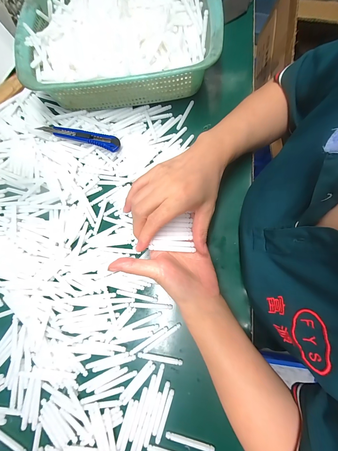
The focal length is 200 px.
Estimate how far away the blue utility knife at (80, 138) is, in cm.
32.3
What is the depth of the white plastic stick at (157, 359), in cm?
26.5
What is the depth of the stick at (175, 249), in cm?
24.6
